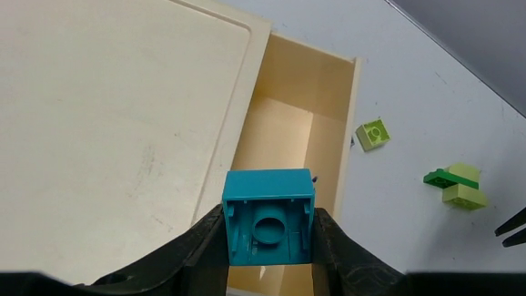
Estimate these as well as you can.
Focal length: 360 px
Input: If I drag the teal-blue lego @ (x=268, y=203) straight toward the green lego @ (x=373, y=135), which way does it move in the image, left or right?
Output: Right
Input: If the photo were cut along a vertical line running between the yellow-green lego @ (x=461, y=196) and the teal-blue lego @ (x=268, y=203), which piece would hold the yellow-green lego @ (x=461, y=196), the right or left one?
Output: Right
Input: Does the yellow-green lego @ (x=461, y=196) come after or before the image centre in a right-to-left scan?
Output: Before
Input: Applying a synthetic depth-of-field filter focused right near the lens, which would lose less detail, the green lego @ (x=373, y=135) or the teal-blue lego @ (x=268, y=203)?
Output: The teal-blue lego
Input: With a depth crop keeping only points closer than some threshold, which of the yellow-green lego @ (x=461, y=196) or the teal-blue lego @ (x=268, y=203) could be kept while the other is removed?
Output: The teal-blue lego
